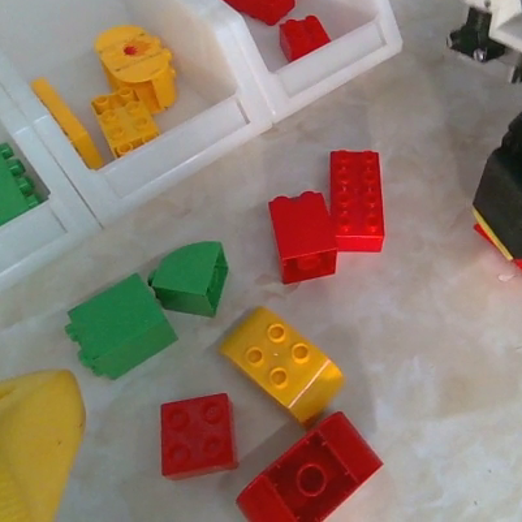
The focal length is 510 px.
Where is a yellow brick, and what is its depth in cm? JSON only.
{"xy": [280, 362], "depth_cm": 25.4}
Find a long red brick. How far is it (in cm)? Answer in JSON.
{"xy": [357, 199], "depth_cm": 30.8}
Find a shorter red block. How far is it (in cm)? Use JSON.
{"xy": [302, 232], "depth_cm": 28.2}
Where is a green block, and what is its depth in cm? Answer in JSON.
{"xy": [120, 323], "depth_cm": 24.9}
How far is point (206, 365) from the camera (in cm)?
27.1
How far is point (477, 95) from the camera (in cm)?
39.0
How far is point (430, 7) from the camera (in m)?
0.449
